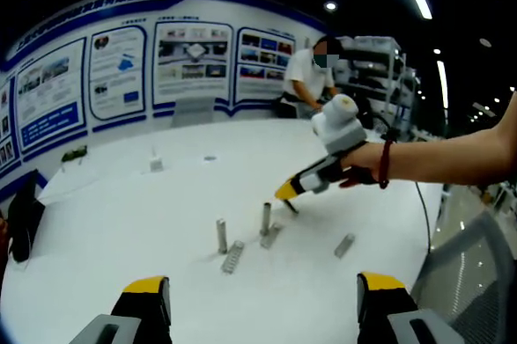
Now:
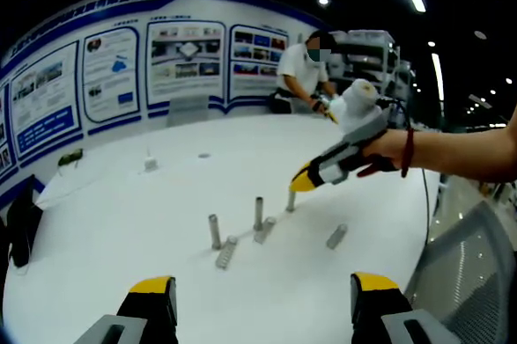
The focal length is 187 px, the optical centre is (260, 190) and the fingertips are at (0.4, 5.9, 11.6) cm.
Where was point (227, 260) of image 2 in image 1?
[233, 264]
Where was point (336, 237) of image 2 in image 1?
[344, 246]
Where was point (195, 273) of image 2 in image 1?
[199, 276]
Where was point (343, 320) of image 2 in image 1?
[348, 321]
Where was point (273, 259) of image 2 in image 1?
[279, 265]
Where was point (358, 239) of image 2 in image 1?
[364, 246]
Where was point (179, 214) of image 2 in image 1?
[184, 216]
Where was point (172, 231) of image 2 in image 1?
[176, 234]
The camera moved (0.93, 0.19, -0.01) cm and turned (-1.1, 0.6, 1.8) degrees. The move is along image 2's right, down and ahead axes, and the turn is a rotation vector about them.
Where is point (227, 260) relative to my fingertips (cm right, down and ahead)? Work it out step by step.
Match in image 1: (233, 264)
Lens distortion: small
Without the rotation = (233, 264) rotated by (1.1, -0.6, -1.8) degrees = (233, 261)
Disparity in x = 233 − 227 = 6 px, too small to triangulate
Depth by eye ≈ 24.4 cm
Right of the camera ≈ -4.6 cm
Down from the camera ≈ 9.8 cm
Offset = (right, down, depth) − fingertips = (-4.6, 9.8, 24.4) − (0.4, 5.9, 11.6) = (-5.0, 3.9, 12.8) cm
Between the fingers? no
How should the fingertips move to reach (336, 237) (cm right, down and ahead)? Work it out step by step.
Match in image 1: (344, 246)
Lens distortion: too large to triangulate
Depth by eye ≈ 27.6 cm
Right of the camera ≈ 12.4 cm
Down from the camera ≈ 7.7 cm
Offset = (right, down, depth) − fingertips = (12.4, 7.7, 27.6) − (0.4, 5.9, 11.6) = (12.0, 1.8, 16.0) cm
Between the fingers? no
